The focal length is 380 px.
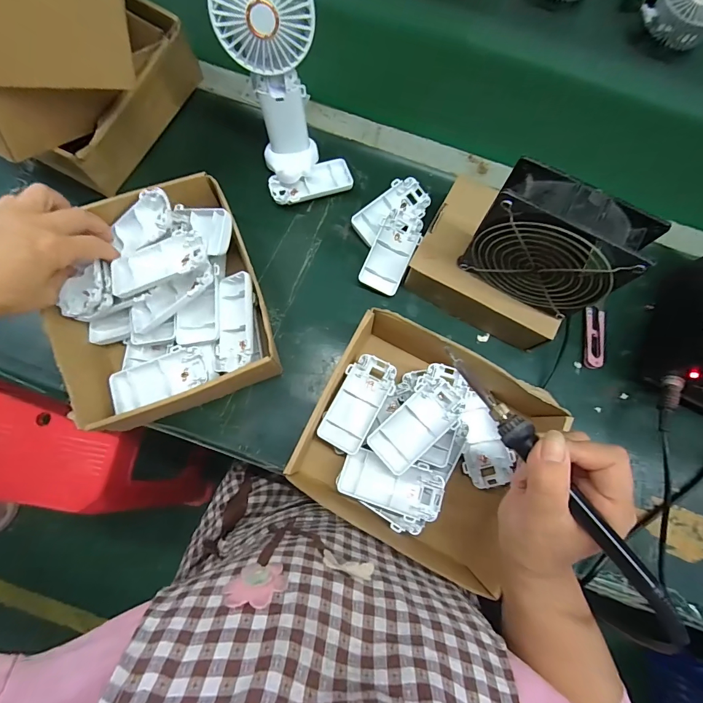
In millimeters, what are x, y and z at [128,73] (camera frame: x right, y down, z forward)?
(-199, -248, 337)

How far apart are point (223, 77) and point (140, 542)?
4.135ft

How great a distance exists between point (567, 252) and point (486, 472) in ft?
0.737

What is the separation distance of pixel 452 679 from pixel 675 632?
12.6 cm

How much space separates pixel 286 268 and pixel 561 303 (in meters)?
0.288

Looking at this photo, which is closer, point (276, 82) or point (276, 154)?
point (276, 82)

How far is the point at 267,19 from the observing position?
1.060 feet

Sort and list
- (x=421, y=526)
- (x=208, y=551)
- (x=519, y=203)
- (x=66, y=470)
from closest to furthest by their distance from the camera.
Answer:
(x=519, y=203), (x=421, y=526), (x=208, y=551), (x=66, y=470)

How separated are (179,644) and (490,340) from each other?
37.7cm

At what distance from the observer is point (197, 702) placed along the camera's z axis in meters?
0.181

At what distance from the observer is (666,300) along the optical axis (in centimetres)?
43.0

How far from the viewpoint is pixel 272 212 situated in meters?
0.453

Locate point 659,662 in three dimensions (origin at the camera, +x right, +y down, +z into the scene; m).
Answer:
(0.737, 0.745, 0.906)

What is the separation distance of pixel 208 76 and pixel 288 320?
0.340 metres

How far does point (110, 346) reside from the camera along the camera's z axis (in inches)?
15.97

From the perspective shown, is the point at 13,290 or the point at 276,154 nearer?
the point at 13,290

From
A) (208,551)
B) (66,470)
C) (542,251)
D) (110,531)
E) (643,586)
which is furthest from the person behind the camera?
(110,531)

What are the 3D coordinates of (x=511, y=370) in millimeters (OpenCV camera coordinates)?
(181, 21, 427)

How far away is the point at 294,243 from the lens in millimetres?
442

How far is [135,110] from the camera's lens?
0.412 meters

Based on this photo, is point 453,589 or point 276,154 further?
point 276,154

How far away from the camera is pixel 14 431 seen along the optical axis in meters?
0.648

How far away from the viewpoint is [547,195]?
0.937ft
